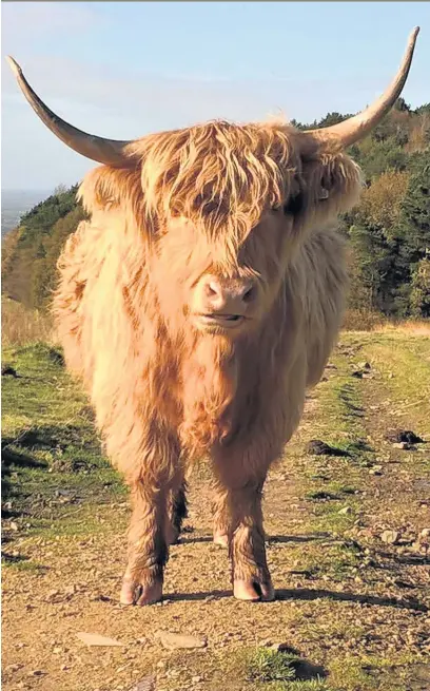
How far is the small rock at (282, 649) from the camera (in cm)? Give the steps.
Opposite edges: (270, 647), (296, 650)
True size ≈ 9.1 cm
Size in pixels = √((296 − 270)² + (650 − 647)²) = 26 px
Focal length ≈ 870 px
Depth = focal length × true size / size in pixels = 870 × 9.1 / 26 = 304.5 cm
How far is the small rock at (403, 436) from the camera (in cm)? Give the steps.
Opposite edges: (386, 435), (423, 440)
True size ≈ 27.1 cm
Size in pixels = √((423 − 386)² + (440 − 435)²) = 37 px
Depth = focal length × true size / size in pixels = 870 × 27.1 / 37 = 637.2 cm
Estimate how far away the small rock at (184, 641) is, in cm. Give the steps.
Opposite edges: (156, 638), (207, 644)
True size ≈ 18.4 cm
Size in pixels = √((207 − 156)² + (644 − 638)²) = 51 px
Depth = focal length × true size / size in pixels = 870 × 18.4 / 51 = 313.9 cm
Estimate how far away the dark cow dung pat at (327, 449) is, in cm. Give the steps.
Opposite edges: (306, 449), (347, 451)
True size ≈ 28.4 cm
Size in pixels = √((347 − 306)² + (451 − 449)²) = 41 px
Depth = focal length × true size / size in pixels = 870 × 28.4 / 41 = 602.6 cm
